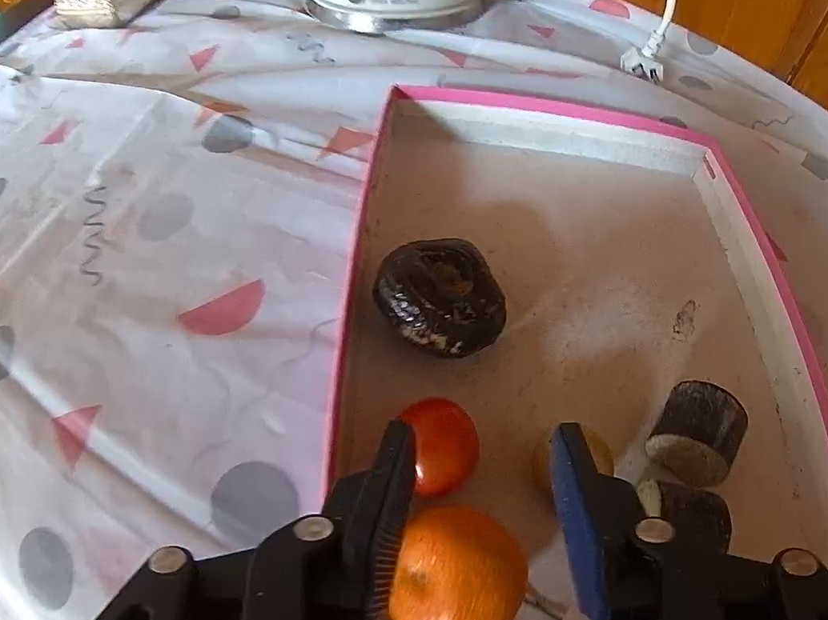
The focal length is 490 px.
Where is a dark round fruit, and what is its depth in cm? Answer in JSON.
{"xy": [441, 298], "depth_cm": 16.0}
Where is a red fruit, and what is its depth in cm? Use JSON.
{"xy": [441, 443], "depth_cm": 14.1}
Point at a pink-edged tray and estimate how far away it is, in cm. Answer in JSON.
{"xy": [357, 262], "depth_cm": 17.0}
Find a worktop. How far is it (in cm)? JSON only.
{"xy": [85, 230], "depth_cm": 18.6}
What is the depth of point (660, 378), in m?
0.19
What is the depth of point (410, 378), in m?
0.17
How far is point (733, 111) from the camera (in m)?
0.35
